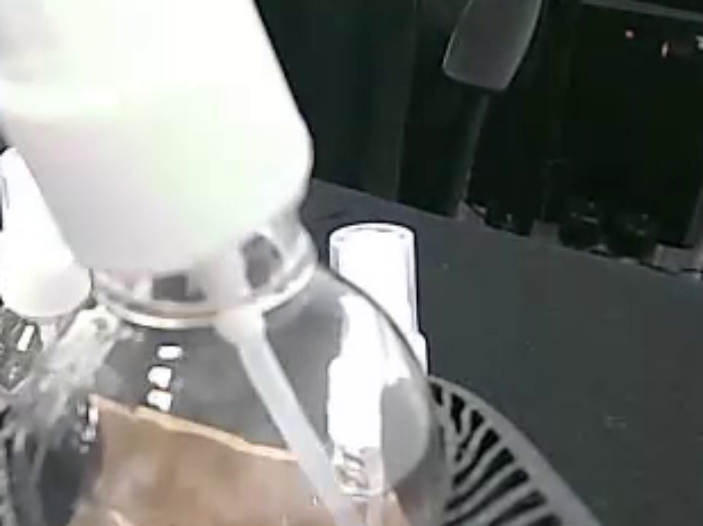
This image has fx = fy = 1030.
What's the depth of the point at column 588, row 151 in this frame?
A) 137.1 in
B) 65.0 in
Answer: B
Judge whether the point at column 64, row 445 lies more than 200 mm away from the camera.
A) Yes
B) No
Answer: B
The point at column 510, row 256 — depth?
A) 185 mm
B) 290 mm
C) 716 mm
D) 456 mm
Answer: D
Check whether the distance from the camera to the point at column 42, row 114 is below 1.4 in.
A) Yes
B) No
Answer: B
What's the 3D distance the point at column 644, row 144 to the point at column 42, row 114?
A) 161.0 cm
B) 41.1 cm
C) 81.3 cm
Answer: A
